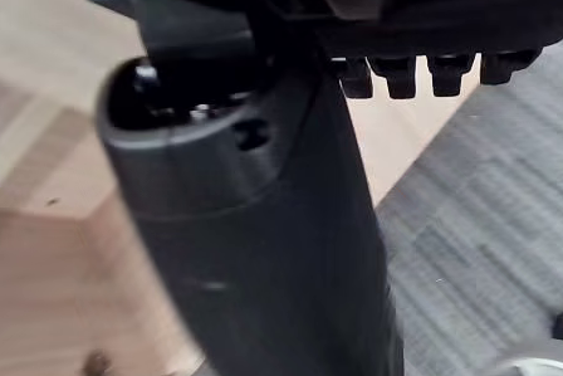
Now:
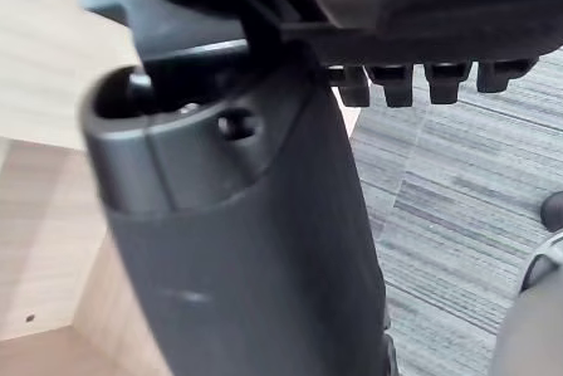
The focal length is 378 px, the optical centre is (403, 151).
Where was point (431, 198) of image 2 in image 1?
[450, 253]
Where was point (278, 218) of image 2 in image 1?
on the gripper
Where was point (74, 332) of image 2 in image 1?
[87, 226]
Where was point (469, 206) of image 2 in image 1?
[483, 278]
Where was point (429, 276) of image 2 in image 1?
[416, 326]
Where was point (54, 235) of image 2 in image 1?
hidden
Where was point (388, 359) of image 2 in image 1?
on the gripper
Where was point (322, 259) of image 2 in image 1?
on the gripper
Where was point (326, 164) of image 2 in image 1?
on the gripper
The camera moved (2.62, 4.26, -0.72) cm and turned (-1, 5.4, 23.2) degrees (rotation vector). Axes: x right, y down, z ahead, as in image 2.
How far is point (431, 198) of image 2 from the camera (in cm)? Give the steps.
In image 1: (450, 253)
Lens distortion: small
Corrected for the turn = (450, 253) rotated by (1, -5.4, -23.2) degrees = (449, 226)
Parallax in y = 226 - 198 = 28 px
Pixels from centre = 226 - 151 = 75 px
Depth = (focal length · move down - pixels from centre · move ahead) / parallax = (378 · 4.26 - 75 · (-0.72)) / 28 = (1610.28 - (-54)) / 28 = 1664.28 / 28 = 59.4 cm
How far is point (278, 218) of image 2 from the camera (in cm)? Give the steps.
In image 1: it moves with the camera, so can't triangulate
Depth ≈ 5.5 cm
